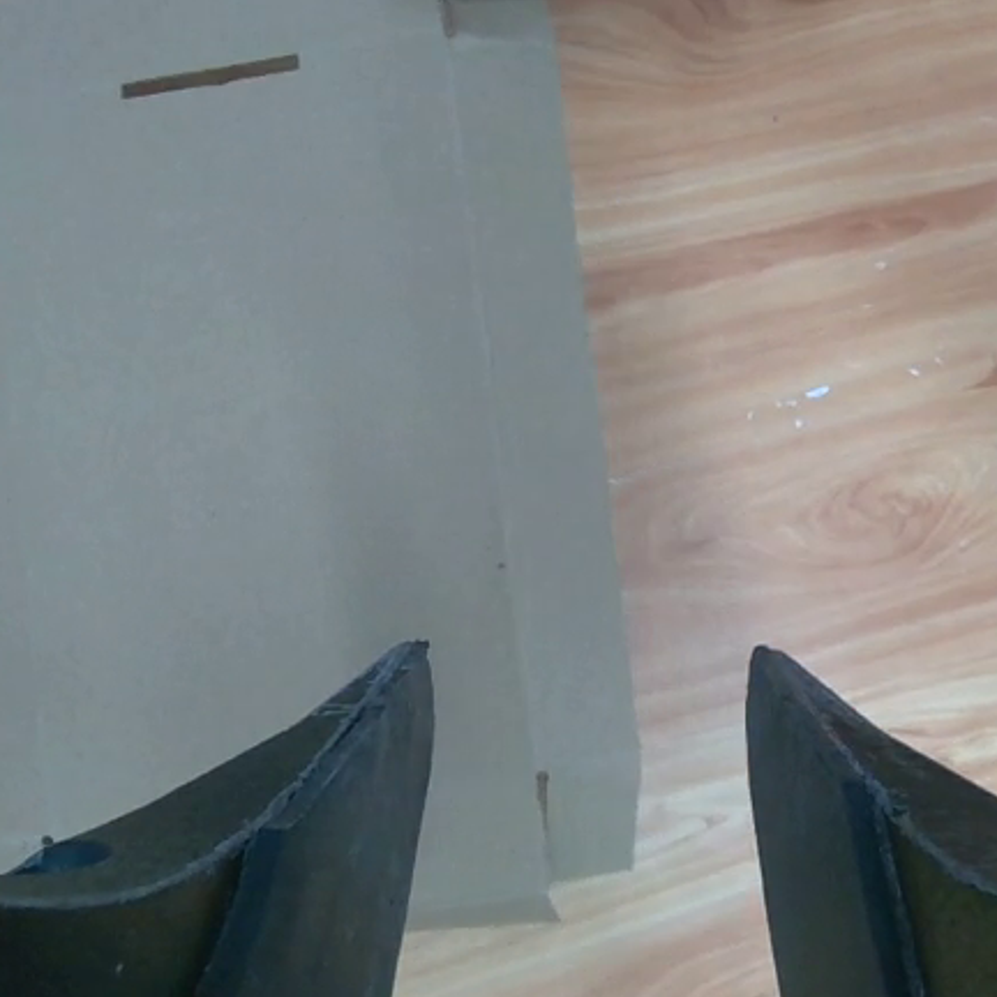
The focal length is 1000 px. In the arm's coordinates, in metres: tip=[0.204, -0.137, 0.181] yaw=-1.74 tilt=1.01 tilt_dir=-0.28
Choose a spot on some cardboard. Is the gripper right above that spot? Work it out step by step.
Cardboard: at (100, 407)
Spot straight below the gripper: (492, 659)
Offset right in the image: about -0.121 m
Offset up in the image: about 0.076 m
Image right, in the arm's axes = (cos(yaw), sin(yaw)) = (cos(-1.74), sin(-1.74)) = (-0.168, -0.986)
Image up, in the arm's axes = (-sin(yaw), cos(yaw)) = (0.986, -0.168)
Move = offset right * image right + offset up * image up = -0.121 * (-0.168, -0.986) + 0.076 * (0.986, -0.168) = (0.095, 0.107) m
New position = tip + move = (0.204, -0.137) + (0.095, 0.107) = (0.299, -0.030) m
Distance to move = sqrt(0.095^2 + 0.107^2) = 0.143 m
Lined up (within 0.02 m)? 0.143 >= 0.02, so no
